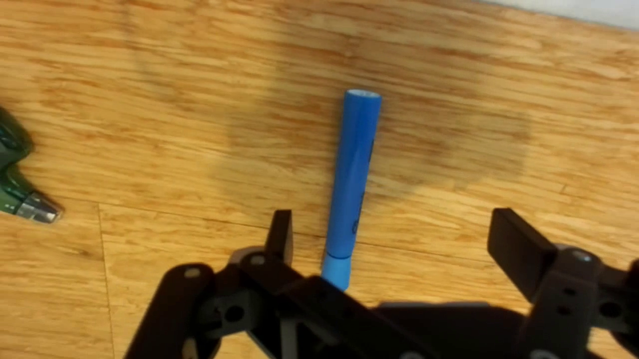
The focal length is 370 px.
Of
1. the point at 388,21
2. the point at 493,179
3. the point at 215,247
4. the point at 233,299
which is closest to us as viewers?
the point at 233,299

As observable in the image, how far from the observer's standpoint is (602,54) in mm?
174

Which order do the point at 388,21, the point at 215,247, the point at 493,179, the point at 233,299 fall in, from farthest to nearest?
1. the point at 215,247
2. the point at 493,179
3. the point at 388,21
4. the point at 233,299

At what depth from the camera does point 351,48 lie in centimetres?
17.4

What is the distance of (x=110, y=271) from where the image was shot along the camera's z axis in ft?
0.78

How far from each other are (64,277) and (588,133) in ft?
1.06

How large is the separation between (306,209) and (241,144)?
0.05 metres

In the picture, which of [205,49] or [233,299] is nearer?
[233,299]

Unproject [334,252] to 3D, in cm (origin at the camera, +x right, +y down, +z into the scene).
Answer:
(0.7, 3.9, 20.4)

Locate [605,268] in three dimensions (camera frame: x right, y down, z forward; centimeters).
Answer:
(9.0, 2.7, 11.6)

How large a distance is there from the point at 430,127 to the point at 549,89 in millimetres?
60

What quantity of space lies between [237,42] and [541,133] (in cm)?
16.0

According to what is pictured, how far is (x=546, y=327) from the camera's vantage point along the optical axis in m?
0.08

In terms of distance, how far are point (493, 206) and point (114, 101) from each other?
0.693ft

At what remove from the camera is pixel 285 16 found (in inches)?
6.63

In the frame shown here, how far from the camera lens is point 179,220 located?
0.22 meters

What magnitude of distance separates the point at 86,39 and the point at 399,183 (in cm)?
17.1

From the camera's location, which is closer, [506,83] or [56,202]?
[506,83]

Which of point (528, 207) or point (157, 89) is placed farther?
point (528, 207)

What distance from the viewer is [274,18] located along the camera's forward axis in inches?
6.64

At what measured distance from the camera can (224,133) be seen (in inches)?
7.60

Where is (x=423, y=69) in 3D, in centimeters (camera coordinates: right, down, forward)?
(4.9, -5.5, 17.8)

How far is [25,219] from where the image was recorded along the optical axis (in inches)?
8.77
